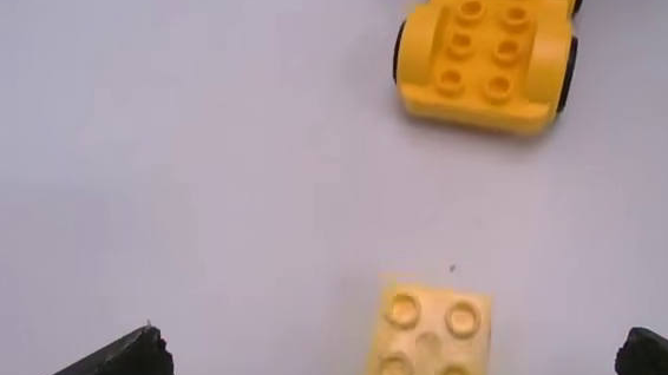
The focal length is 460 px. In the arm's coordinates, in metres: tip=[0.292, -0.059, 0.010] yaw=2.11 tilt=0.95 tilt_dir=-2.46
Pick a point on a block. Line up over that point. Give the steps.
Block: at (426, 370)
Where the gripper would land: (413, 368)
Gap right in the image: about 0.003 m
Gap up in the image: about -0.001 m
Image right, in the arm's axes = (cos(yaw), sin(yaw)) = (cos(2.11), sin(2.11)) = (-0.513, 0.858)
Image up, in the arm's axes = (-sin(yaw), cos(yaw)) = (-0.858, -0.513)
Move = gap right * image right + gap up * image up = 0.003 * (-0.513, 0.858) + (-0.001) * (-0.858, -0.513) = (-0.001, 0.003) m
New position = tip + move = (0.292, -0.059) + (-0.001, 0.003) = (0.291, -0.056) m
Distance to move = sqrt((-0.001)^2 + 0.003^2) = 0.003 m
Lined up before moving (within 0.02 m)? 0.003 < 0.02, so yes
